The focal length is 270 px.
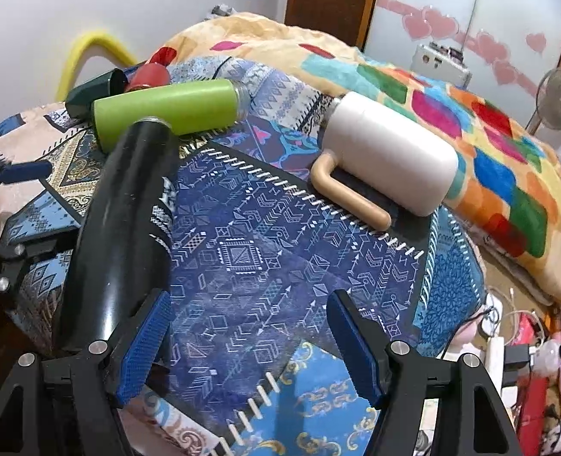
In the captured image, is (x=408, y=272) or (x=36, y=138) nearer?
(x=408, y=272)

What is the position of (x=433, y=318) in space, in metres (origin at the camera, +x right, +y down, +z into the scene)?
(0.188, 0.107, 0.271)

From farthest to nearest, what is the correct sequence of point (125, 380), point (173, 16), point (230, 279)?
point (173, 16) > point (230, 279) > point (125, 380)

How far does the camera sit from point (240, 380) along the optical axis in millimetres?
142

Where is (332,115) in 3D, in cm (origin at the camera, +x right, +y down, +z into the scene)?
(5.2, -10.8, 24.0)

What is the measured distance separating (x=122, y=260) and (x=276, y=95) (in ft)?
1.553

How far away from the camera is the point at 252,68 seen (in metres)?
0.490

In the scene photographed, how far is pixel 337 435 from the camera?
0.126 m

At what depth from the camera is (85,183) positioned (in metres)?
0.216

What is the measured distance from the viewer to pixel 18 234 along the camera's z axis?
0.161m

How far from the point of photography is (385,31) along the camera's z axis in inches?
57.47

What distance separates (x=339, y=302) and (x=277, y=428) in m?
0.094

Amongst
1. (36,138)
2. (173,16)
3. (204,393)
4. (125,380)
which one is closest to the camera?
(125,380)

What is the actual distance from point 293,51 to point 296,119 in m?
0.207

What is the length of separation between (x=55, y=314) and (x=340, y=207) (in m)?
0.259

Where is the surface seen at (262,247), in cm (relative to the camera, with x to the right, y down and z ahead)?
(-1.4, 1.5, 20.7)

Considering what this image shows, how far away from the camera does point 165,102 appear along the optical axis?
0.242m

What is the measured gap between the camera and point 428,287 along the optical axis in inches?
8.14

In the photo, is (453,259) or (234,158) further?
(453,259)

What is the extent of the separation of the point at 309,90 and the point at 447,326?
0.476 metres

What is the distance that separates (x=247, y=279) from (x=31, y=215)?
225 mm

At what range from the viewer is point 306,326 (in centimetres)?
17.2

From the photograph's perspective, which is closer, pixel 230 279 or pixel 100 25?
pixel 230 279
